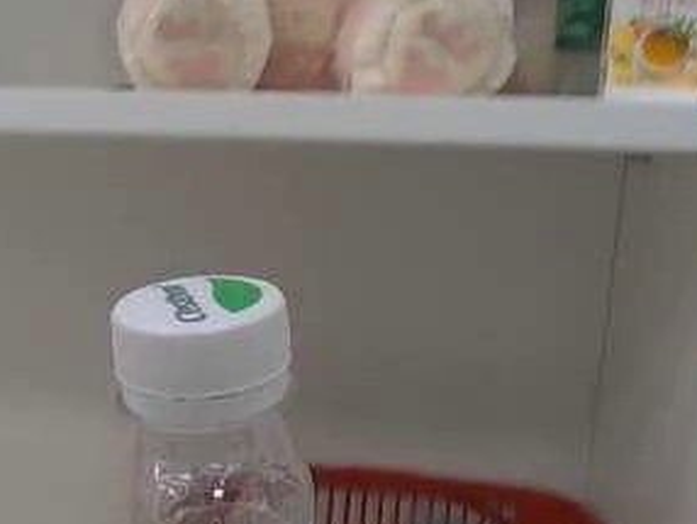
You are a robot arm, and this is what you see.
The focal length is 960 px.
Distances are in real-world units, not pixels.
[request] Based on this photo, what's the distance between the point at 647,218 and the point at 486,264?
[reply] 10.4 cm
[request] Straight-line distance, the point at 332,357 to the point at 18,237?
[reply] 23.4 cm
[request] From this vantage point, how far off is the point at 332,357?
[reply] 64.6 cm
[request] Find the depth of the point at 647,218.
[reply] 57.2 cm
[request] farther from camera: the point at 215,81 or the point at 227,203?
[reply] the point at 227,203
